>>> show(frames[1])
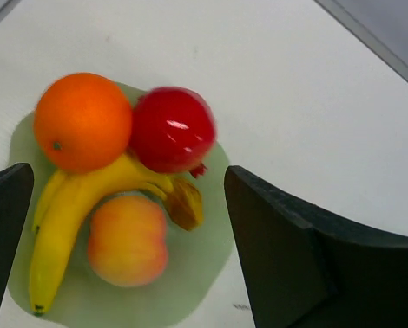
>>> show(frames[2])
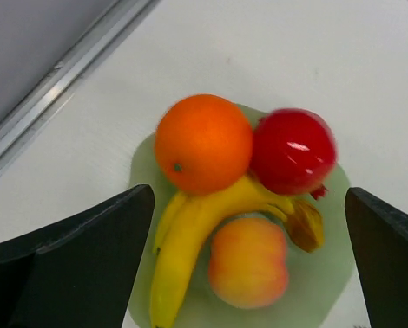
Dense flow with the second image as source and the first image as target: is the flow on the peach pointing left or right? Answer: Left.
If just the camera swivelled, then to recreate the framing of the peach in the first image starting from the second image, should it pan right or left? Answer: Right.
